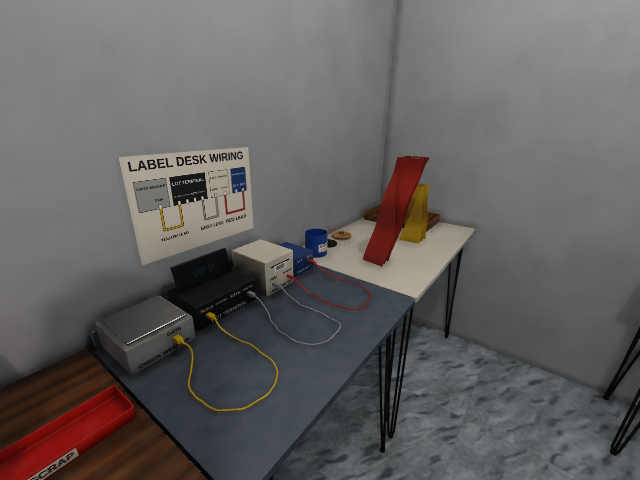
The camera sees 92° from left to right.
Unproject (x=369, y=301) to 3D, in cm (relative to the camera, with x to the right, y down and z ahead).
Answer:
(16.5, 20.5, 103.9)

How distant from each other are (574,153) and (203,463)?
5.896 feet

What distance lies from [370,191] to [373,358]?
3.283 ft

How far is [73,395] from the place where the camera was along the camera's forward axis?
2.214 feet

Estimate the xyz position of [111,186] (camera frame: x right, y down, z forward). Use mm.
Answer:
(-523, -134, 780)

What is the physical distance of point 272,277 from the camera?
1.051 metres

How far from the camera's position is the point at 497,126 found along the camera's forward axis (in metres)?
1.561

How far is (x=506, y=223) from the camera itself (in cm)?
166.1

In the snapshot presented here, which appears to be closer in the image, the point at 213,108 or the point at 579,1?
the point at 213,108

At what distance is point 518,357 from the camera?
1.822m

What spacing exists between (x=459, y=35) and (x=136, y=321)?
6.065 ft

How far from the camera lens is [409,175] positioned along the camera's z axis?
1181mm

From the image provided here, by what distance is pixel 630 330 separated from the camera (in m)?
1.477

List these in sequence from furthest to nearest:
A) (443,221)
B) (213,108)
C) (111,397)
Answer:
(443,221) → (213,108) → (111,397)

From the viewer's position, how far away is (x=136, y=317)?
0.801 m

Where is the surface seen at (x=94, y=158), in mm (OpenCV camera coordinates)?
(-535, -193, 738)

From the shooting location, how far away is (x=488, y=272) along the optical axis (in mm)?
1787

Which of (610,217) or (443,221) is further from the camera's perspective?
(443,221)

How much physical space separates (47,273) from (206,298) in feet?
1.186

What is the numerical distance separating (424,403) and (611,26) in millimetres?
1806

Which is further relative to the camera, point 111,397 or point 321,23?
point 321,23

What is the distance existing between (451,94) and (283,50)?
97.9cm

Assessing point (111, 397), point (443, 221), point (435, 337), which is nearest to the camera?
point (111, 397)
